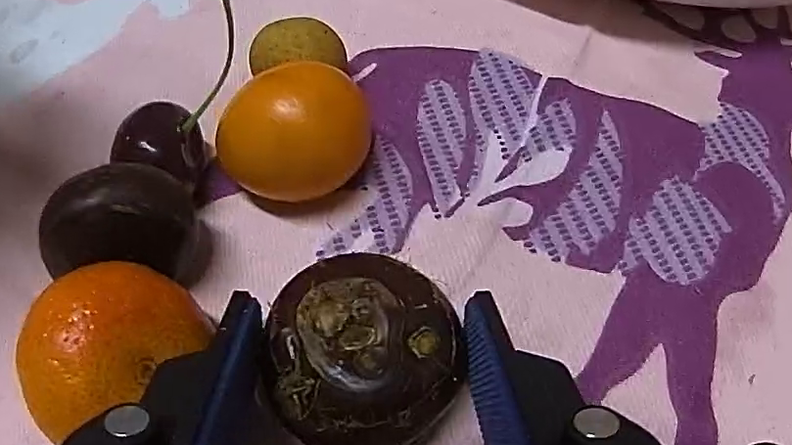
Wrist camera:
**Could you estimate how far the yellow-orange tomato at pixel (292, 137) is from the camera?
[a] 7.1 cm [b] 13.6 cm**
[b]

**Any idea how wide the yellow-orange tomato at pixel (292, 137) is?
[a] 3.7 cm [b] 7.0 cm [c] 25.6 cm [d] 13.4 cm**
[a]

